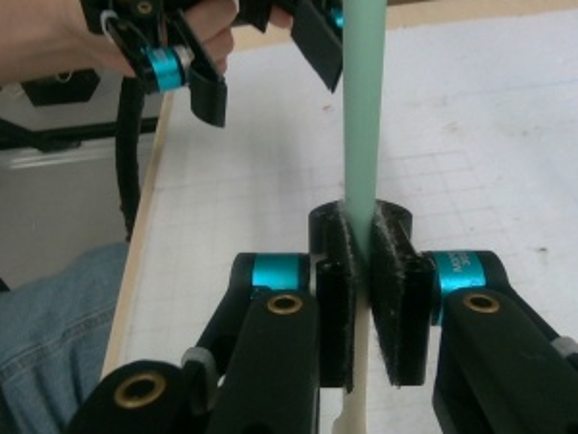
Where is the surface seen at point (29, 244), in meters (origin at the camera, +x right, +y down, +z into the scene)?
(-0.722, 0.076, 1.210)

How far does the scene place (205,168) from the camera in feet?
1.11

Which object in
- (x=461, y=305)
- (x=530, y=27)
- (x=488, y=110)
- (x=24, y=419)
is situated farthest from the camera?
(x=530, y=27)

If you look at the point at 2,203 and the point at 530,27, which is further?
the point at 2,203

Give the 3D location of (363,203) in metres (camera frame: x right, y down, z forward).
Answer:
(0.017, -0.003, 0.097)

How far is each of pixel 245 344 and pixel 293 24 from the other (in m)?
0.17

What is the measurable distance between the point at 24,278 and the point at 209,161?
1.03 m

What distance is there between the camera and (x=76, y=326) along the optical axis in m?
0.34

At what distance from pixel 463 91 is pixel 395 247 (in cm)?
33.0

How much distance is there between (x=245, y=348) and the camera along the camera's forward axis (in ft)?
0.20

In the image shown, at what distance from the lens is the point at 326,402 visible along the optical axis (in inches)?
8.22

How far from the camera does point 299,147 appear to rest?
340 millimetres

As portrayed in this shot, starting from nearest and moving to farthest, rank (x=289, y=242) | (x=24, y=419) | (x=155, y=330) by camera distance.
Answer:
(x=155, y=330) → (x=289, y=242) → (x=24, y=419)

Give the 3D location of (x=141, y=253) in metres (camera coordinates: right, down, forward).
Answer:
(-0.099, 0.025, 0.290)

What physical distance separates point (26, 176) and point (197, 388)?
1600 millimetres

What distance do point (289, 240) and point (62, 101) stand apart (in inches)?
66.73

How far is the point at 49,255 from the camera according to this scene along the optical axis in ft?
3.85

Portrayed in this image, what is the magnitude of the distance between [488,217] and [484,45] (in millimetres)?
230

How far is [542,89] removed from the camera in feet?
1.15

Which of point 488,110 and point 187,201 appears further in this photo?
point 488,110

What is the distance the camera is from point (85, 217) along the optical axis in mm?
1250

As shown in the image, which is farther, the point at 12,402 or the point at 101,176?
the point at 101,176

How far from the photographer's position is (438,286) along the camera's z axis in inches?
2.92
